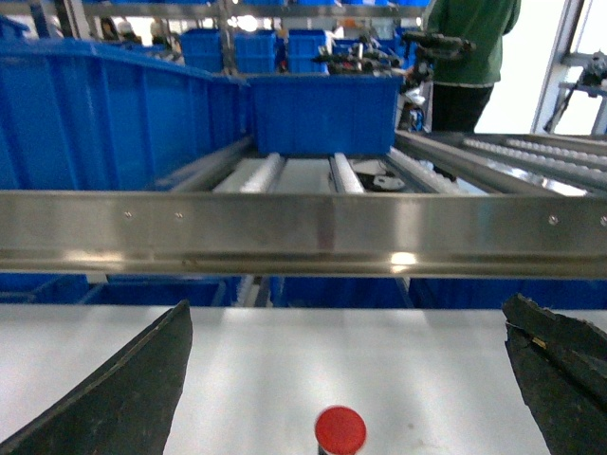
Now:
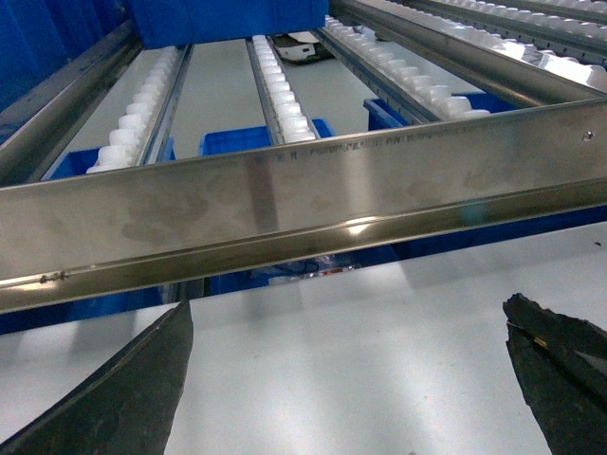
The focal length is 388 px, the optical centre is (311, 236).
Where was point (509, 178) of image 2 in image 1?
[499, 241]
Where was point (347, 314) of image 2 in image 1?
[377, 334]
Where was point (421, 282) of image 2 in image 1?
[438, 324]
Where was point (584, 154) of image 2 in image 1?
[554, 232]
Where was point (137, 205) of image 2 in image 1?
[259, 215]
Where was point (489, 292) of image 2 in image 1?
[492, 339]
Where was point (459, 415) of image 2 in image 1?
[452, 408]
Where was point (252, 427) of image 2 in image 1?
[296, 388]
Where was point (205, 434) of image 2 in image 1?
[262, 385]
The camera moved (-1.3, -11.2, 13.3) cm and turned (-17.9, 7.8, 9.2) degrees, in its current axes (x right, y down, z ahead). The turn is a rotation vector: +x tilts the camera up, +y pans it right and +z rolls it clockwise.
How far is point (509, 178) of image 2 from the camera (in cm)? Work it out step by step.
Match in image 1: (499, 241)
Lens distortion: small
Without the rotation = (499, 241) rotated by (17.9, -7.8, -9.2) degrees = (434, 93)
Shift in y = 93 - 178 = -85 px
Pixels from centre = 93 - 236 = -143 px
Depth = (focal length * move down - pixels from centre * move ahead) / shift = (388 * (-11.2) - (-143) * 13.3) / (-85) = (-4345.6 - (-1901.9)) / (-85) = -2443.7 / (-85) = 28.7 cm
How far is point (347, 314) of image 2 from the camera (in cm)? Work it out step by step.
Match in image 1: (377, 334)
Lens distortion: small
Without the rotation = (377, 334) rotated by (17.9, -7.8, -9.2) degrees = (327, 203)
Shift in y = 203 - 314 = -111 px
Pixels from centre = 203 - 236 = -33 px
Depth = (focal length * move down - pixels from centre * move ahead) / shift = (388 * (-11.2) - (-33) * 13.3) / (-111) = (-4345.6 - (-438.9)) / (-111) = -3906.7 / (-111) = 35.2 cm
